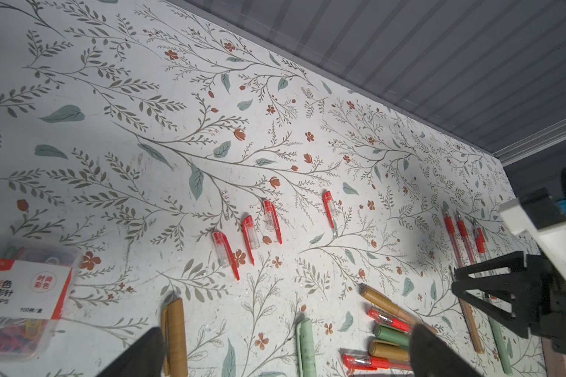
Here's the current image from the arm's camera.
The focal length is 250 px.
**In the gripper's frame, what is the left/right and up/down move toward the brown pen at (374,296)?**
right: 0.115 metres, down: 0.161 metres

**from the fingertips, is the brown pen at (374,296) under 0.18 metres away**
no

